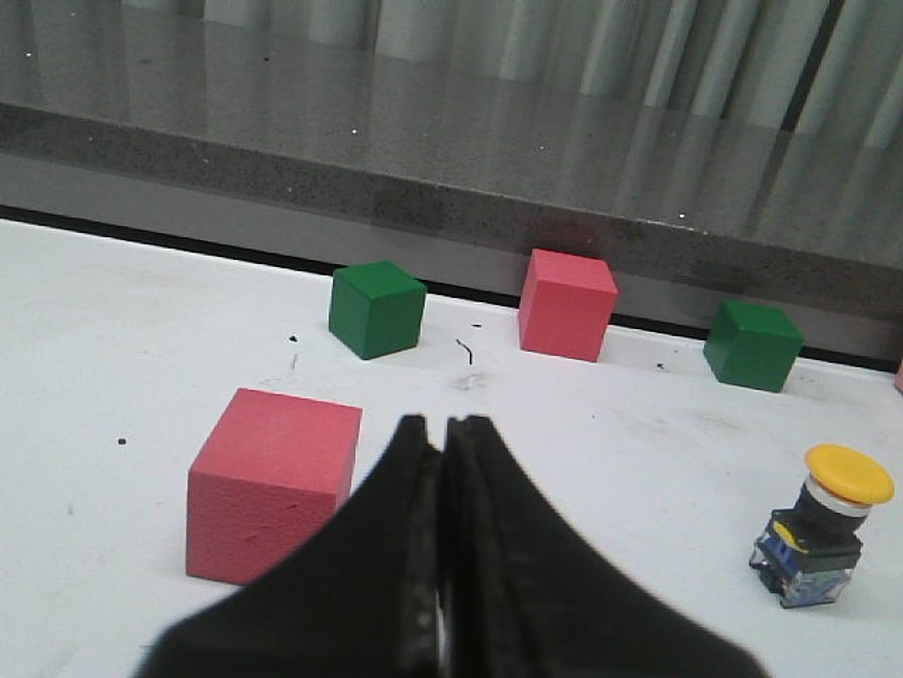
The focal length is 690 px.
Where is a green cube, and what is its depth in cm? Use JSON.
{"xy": [377, 302], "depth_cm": 45.6}
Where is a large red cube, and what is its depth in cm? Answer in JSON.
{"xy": [271, 472], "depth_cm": 27.4}
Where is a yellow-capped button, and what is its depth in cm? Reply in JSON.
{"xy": [841, 469], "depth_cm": 32.2}
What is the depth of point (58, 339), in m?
0.43
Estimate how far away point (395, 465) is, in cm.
10.2
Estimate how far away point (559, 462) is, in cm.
41.1
